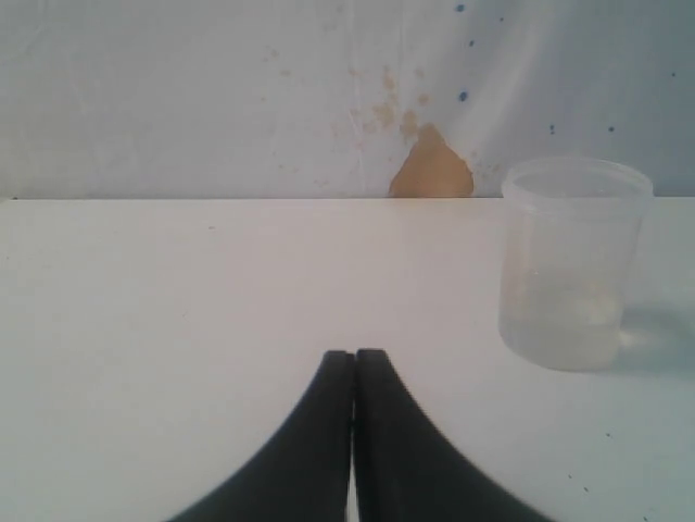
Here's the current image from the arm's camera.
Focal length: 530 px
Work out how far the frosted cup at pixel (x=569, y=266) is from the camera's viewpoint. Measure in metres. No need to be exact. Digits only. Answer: 0.37
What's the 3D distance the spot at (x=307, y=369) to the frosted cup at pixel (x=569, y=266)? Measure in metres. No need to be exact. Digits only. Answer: 0.20
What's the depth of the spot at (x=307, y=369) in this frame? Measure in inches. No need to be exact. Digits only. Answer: 16
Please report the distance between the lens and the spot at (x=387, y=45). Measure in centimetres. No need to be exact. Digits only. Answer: 63
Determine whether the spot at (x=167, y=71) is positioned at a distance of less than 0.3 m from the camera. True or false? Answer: false
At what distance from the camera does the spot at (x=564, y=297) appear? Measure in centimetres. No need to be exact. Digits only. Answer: 38
